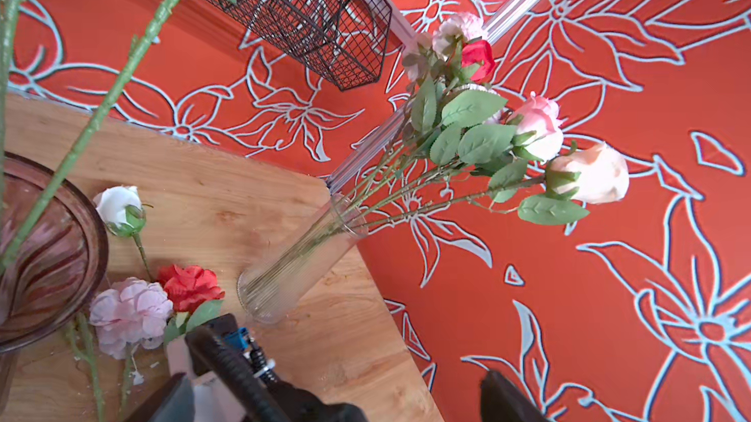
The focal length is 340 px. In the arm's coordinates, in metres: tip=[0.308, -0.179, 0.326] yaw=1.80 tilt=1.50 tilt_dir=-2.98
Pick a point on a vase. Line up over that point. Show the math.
Vase: at (294, 262)
Where the gripper would land: below the image
Error right in the image ≈ 0.117 m
Error up in the image ≈ 0.294 m
Image right, in the arm's axes = (cos(yaw), sin(yaw)) = (cos(1.80), sin(1.80)) = (-0.227, 0.974)
Image up, in the arm's axes = (-sin(yaw), cos(yaw)) = (-0.974, -0.227)
Move = error right × image right + error up × image up = 0.117 × (-0.227, 0.974) + 0.294 × (-0.974, -0.227) = (-0.313, 0.047) m
Goal = tip + move = (0.308, -0.179) + (-0.313, 0.047) = (-0.005, -0.132) m
Length of the move = √((-0.313)² + 0.047²) = 0.317 m
Lined up to begin with (within 0.02 m)? 0.317 ≥ 0.02, so no
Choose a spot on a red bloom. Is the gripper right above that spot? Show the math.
Red bloom: at (189, 284)
Where the gripper would land: below the image
Error right in the image ≈ 0.015 m
Error up in the image ≈ 0.235 m
Image right, in the arm's axes = (cos(yaw), sin(yaw)) = (cos(1.80), sin(1.80)) = (-0.227, 0.974)
Image up, in the arm's axes = (-sin(yaw), cos(yaw)) = (-0.974, -0.227)
Move = error right × image right + error up × image up = 0.015 × (-0.227, 0.974) + 0.235 × (-0.974, -0.227) = (-0.232, -0.039) m
Goal = tip + move = (0.308, -0.179) + (-0.232, -0.039) = (0.076, -0.218) m
Length of the move = √((-0.232)² + (-0.039)²) = 0.235 m
Lined up (within 0.02 m)? 0.235 ≥ 0.02, so no
